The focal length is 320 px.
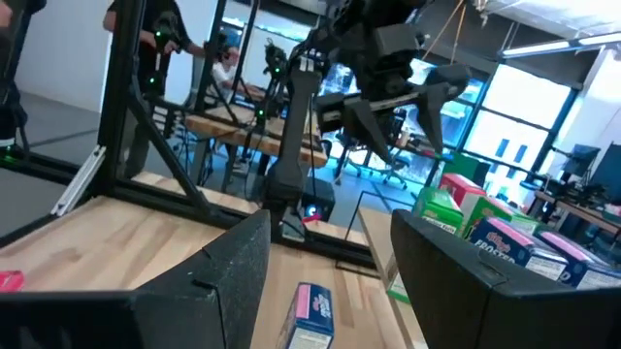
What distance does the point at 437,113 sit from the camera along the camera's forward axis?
36.0 cm

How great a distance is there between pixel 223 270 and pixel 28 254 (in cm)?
55.6

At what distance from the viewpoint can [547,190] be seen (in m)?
3.606

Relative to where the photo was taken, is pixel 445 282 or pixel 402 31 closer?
pixel 445 282

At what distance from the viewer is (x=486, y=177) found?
14.612 feet

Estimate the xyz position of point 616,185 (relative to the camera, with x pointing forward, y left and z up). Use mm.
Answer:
(3444, -3405, -162)

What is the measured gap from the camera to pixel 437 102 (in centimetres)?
36.0

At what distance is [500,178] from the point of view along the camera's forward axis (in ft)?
14.529

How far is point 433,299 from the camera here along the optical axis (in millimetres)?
80

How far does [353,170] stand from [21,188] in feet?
12.026

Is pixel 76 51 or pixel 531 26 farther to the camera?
pixel 531 26

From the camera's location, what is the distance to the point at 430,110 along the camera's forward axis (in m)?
0.360

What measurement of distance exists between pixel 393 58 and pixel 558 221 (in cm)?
419.5

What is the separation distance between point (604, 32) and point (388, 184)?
10.150 feet

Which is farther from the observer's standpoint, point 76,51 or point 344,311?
point 76,51

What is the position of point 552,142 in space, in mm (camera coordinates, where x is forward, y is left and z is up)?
(4377, -3430, 395)

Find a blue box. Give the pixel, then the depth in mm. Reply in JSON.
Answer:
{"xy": [312, 315], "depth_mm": 328}

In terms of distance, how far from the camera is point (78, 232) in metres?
0.529
